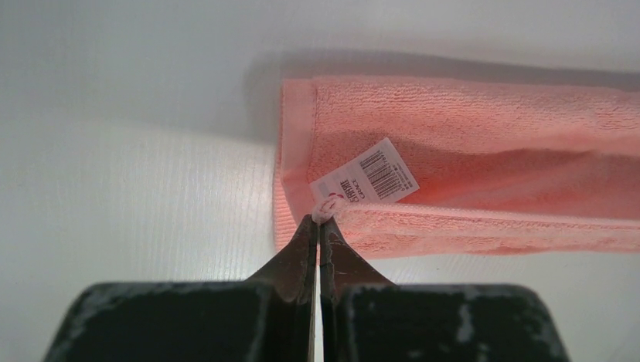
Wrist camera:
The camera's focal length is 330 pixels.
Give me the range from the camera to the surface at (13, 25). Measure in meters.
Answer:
0.129 metres
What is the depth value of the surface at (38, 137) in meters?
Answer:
0.149 metres
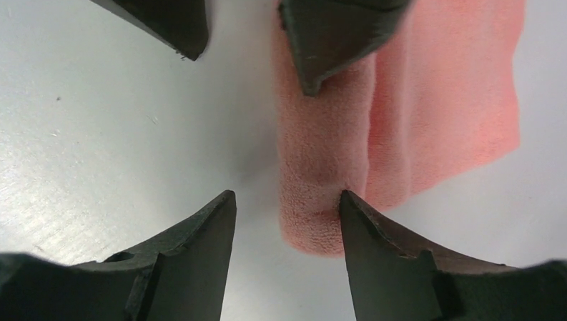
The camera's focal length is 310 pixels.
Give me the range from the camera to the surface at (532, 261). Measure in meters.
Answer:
0.311 metres
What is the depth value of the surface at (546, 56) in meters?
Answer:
0.229 metres
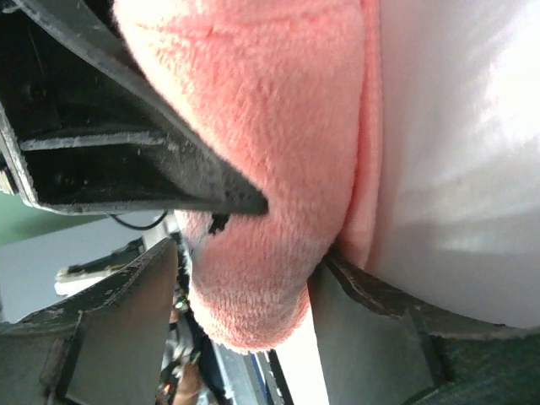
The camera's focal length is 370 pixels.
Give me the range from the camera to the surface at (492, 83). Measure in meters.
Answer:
0.063 metres
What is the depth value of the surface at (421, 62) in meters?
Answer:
0.075 metres
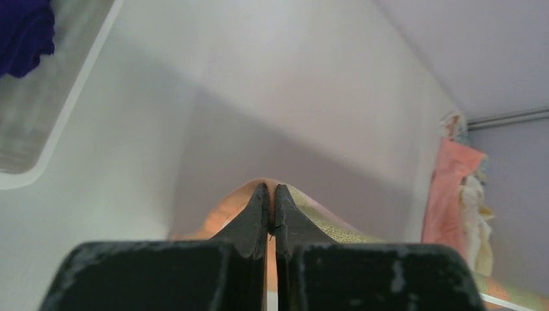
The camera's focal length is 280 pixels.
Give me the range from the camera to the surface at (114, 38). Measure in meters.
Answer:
0.284 metres
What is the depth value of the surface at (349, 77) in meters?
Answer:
0.528 metres
